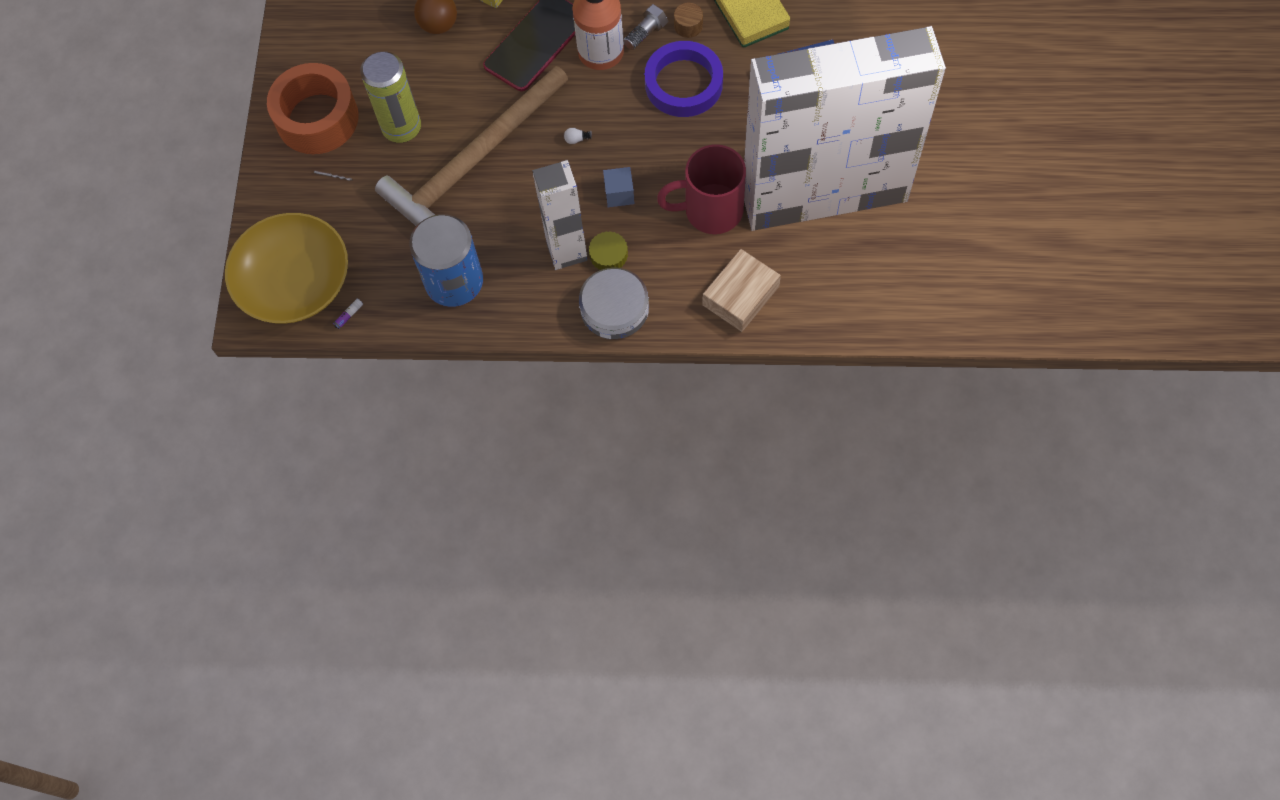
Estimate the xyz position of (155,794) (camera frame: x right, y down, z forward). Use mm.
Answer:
(-776, 632, 2255)

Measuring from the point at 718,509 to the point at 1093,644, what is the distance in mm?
650

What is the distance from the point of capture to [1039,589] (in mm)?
2330

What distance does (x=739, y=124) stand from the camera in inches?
72.57

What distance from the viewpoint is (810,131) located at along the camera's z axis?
1.591m

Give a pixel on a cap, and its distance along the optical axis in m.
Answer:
(608, 250), 1.761 m

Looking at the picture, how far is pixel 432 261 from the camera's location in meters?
1.659

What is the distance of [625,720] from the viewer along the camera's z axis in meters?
2.273

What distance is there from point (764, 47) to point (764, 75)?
0.380m

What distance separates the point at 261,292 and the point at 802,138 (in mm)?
701

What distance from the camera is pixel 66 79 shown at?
9.102 ft

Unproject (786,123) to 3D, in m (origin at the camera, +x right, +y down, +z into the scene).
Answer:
(0.163, -0.308, 1.565)

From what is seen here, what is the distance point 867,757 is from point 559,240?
1037 mm

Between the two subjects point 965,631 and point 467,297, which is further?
point 965,631

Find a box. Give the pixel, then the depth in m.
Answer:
[838,126], 1.592 m

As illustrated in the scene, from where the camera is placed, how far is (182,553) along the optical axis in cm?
240.3

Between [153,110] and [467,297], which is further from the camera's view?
[153,110]

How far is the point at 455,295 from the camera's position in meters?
1.726

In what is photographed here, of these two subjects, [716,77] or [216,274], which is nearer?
[716,77]
